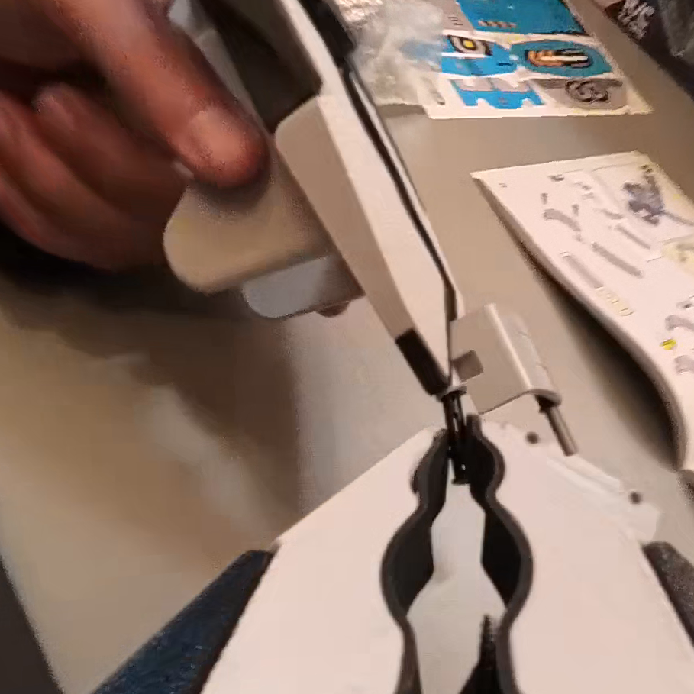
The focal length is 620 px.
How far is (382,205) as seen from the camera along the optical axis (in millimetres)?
149

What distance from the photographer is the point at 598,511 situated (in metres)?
0.092

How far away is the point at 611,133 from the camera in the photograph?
1.268 feet

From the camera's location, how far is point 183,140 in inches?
6.29

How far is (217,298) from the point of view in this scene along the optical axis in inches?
9.88

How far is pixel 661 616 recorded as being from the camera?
70 millimetres

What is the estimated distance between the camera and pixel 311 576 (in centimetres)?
8.6

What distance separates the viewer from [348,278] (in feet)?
0.608

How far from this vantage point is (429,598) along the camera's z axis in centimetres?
19.1
